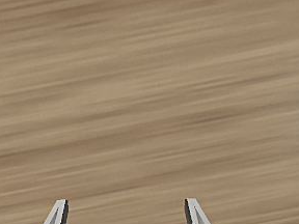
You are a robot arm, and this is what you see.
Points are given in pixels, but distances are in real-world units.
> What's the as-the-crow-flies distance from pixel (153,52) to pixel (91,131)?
about 0.052 meters
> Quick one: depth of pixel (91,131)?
about 0.227 meters
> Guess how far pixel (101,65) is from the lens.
about 0.212 meters
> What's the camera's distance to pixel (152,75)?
about 0.218 meters
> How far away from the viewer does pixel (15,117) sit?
about 0.219 meters
